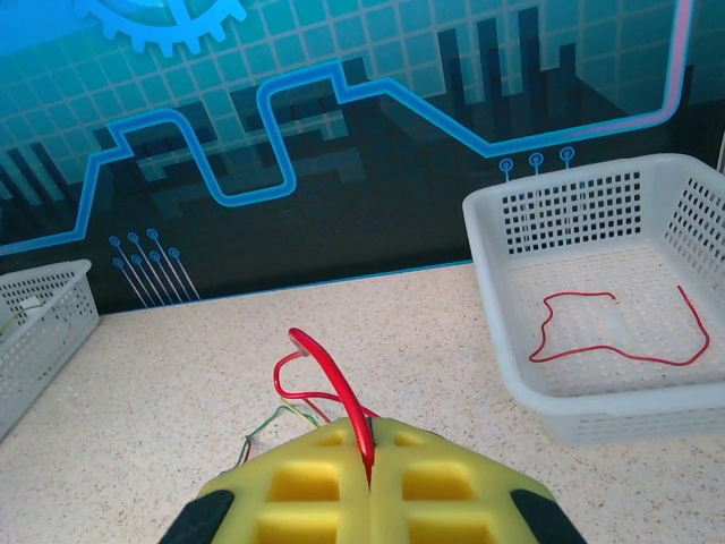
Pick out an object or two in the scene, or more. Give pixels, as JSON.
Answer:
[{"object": "red cable", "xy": [329, 374]}]

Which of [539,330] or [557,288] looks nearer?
[539,330]

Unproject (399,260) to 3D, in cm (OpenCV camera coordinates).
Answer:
(5.3, -2.5, 66.9)

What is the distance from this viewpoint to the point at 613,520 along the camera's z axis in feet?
1.065

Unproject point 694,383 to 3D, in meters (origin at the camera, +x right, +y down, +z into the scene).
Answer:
(0.292, 0.095, 0.388)

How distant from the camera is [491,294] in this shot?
15.77 inches

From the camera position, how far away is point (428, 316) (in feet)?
1.830

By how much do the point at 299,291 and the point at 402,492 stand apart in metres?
0.623

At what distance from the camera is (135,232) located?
0.698 metres

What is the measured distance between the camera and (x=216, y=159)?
1.999 feet

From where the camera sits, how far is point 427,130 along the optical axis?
552 mm

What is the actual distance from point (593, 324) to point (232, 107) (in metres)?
0.501

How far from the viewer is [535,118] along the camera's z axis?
527 mm

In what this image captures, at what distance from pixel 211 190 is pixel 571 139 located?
19.13 inches

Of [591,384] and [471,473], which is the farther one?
[591,384]

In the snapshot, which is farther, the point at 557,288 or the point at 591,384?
the point at 557,288

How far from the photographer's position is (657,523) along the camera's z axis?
31.6 cm

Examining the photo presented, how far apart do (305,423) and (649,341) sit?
0.359 m
